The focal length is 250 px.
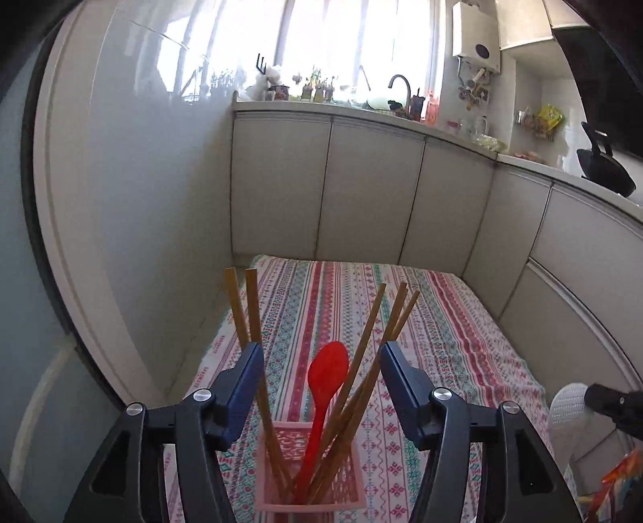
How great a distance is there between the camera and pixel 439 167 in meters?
0.93

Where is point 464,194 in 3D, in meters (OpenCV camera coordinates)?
(0.671, -0.420, 0.984)

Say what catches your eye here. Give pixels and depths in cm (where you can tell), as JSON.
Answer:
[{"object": "white wall", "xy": [141, 241], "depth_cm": 43.5}, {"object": "colourful packet", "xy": [619, 479]}, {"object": "patterned tablecloth", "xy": [422, 322], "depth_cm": 48.0}, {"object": "pink slotted basket", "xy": [277, 479]}, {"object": "red spoon", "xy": [328, 378], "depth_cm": 15.9}]

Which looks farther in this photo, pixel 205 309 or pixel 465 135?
pixel 465 135

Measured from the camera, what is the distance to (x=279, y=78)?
1.11 meters

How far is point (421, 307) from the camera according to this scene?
0.53m

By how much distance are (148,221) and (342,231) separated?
0.81m

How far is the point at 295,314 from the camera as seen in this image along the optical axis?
1.514 ft

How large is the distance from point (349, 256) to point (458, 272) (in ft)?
2.05

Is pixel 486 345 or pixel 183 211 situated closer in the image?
pixel 486 345

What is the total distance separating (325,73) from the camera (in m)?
1.17

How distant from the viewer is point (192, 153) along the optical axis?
0.58 m

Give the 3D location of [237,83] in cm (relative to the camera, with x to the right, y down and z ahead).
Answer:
(-35.3, -81.9, 73.1)

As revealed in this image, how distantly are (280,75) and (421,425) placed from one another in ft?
5.58

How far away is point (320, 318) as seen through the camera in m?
0.46

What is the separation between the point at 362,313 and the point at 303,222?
2.256 ft

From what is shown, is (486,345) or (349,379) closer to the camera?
(349,379)

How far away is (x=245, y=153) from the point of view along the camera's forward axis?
90.1 cm
